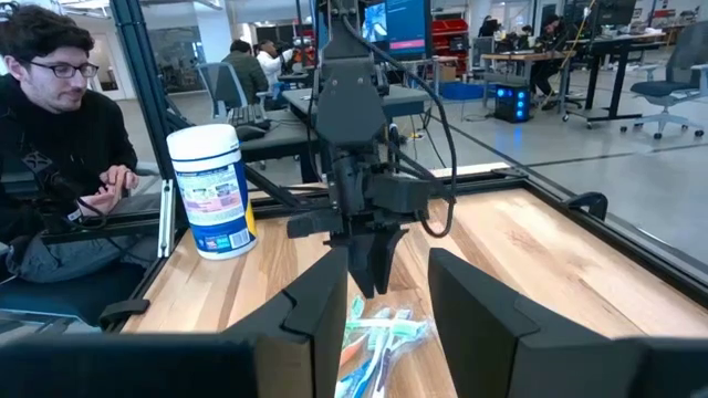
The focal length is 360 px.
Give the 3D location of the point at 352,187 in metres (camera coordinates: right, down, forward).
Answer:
(-0.002, -0.014, 0.386)

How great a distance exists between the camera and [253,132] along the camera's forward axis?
3.825 ft

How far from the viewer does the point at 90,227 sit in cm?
72.9

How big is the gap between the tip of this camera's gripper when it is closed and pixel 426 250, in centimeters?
50.2

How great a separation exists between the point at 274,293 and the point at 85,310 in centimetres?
95.6

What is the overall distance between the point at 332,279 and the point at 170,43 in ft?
18.26

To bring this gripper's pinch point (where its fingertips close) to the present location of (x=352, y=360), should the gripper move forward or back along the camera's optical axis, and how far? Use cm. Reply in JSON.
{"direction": "forward", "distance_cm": 29.0}

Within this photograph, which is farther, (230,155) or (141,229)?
(141,229)

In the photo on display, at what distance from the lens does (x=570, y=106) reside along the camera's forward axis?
526.9 cm

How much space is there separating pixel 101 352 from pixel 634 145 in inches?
198.69

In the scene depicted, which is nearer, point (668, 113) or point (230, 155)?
point (230, 155)

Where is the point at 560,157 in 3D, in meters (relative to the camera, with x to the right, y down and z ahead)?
(2.158, -0.450, 3.741)

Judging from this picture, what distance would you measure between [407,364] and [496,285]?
1.152 ft

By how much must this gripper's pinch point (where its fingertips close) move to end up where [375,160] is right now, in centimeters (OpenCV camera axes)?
(1.3, -6.2, 28.6)

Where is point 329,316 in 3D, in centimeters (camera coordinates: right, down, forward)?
(-0.5, 2.4, 7.3)

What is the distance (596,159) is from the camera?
3640 mm

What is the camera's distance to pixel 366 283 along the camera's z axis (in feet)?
1.32

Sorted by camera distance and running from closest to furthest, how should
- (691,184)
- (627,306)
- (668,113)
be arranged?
(627,306)
(691,184)
(668,113)

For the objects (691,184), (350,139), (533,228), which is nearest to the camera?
(350,139)

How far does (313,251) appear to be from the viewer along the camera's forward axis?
622 millimetres

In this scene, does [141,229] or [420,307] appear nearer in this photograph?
[420,307]

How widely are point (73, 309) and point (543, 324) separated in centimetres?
141.3

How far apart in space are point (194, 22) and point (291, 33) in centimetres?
125.3

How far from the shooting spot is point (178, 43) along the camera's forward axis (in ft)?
15.35

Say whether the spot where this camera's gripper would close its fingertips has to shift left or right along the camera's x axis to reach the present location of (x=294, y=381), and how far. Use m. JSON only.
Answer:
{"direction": "left", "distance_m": 0.019}

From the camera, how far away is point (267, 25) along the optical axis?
15.963 feet

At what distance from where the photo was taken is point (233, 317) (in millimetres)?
479
